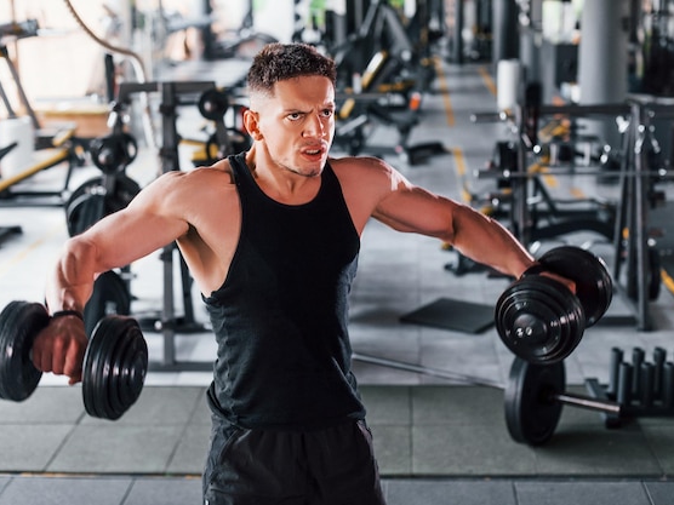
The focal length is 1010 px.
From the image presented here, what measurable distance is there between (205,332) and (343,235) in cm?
314

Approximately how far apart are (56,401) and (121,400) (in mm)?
2460

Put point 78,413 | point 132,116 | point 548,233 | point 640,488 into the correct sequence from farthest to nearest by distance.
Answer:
1. point 132,116
2. point 548,233
3. point 78,413
4. point 640,488

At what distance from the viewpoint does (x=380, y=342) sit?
481cm

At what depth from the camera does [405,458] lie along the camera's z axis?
11.7 feet

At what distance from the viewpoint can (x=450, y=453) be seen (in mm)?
3586

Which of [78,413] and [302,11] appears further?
[302,11]

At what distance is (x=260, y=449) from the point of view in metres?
1.98

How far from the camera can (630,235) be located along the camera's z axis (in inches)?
200

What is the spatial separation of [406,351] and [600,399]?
119cm

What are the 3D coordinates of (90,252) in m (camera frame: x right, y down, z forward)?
(-0.47, 0.00, 1.91)

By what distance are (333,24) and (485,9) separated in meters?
10.7

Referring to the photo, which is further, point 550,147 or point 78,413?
point 550,147

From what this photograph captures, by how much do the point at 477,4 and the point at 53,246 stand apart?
1698 cm

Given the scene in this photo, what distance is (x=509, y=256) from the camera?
6.82ft

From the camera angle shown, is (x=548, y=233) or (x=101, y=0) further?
(x=101, y=0)

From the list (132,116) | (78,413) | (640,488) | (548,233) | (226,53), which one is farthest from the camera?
(226,53)

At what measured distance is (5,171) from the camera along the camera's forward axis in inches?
308

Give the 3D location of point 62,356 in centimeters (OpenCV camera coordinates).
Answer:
(-47, 18, 174)

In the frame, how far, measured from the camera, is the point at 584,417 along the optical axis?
12.8ft

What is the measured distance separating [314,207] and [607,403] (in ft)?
6.79

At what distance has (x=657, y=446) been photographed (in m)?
3.60

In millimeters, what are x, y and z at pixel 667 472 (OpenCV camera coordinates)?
(1109, 741, 3392)
